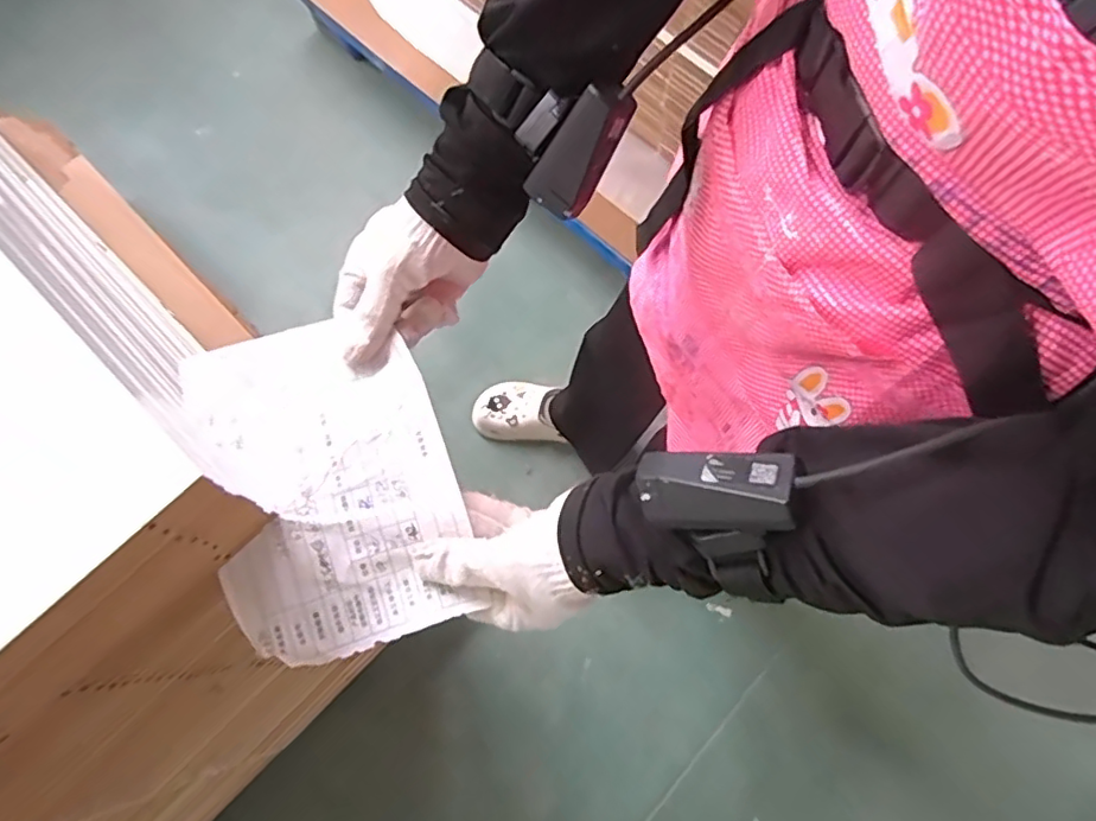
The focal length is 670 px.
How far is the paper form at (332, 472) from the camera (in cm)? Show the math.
Edges: (283, 331), (370, 648)
Real span ≈ 20.3 cm
Span in pixels = sqrt((370 - 283)^2 + (648 - 331)^2) = 329 px
Depth = focal length * real span / span in pixels = 670 * 20.3 / 329 = 41.3 cm
